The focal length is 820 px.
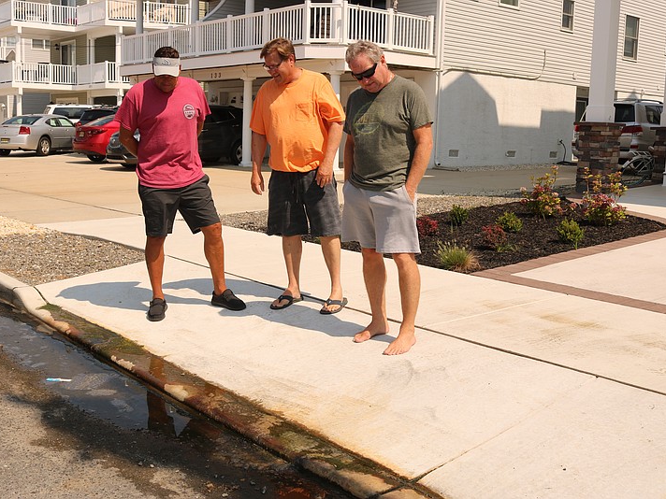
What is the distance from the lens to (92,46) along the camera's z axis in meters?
40.7

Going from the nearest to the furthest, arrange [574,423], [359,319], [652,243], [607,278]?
[574,423]
[359,319]
[607,278]
[652,243]

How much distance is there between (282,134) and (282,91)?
327 millimetres

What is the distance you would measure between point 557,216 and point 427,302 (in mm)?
4870

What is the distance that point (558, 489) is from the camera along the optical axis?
3.53 metres

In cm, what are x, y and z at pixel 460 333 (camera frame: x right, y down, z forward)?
(90, 59, 580)

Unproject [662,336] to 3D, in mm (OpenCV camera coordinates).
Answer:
(2288, 607, 5709)

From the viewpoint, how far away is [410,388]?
478cm

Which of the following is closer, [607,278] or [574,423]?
[574,423]

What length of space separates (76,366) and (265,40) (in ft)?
57.8

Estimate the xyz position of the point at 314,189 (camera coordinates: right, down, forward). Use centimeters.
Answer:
(-14, -46, 619)

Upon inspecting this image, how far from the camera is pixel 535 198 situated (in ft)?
36.0

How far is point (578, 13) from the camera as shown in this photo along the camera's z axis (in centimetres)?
2778

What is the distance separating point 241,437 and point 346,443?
596 mm

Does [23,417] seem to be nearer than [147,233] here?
Yes

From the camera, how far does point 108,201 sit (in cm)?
1447

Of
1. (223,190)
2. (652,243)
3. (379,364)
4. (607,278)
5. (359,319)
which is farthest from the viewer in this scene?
(223,190)

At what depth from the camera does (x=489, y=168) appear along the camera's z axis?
2428 cm

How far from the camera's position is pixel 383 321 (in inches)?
226

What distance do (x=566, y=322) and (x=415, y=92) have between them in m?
2.13

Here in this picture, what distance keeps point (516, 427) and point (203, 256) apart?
5.22 meters

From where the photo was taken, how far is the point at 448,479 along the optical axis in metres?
3.67
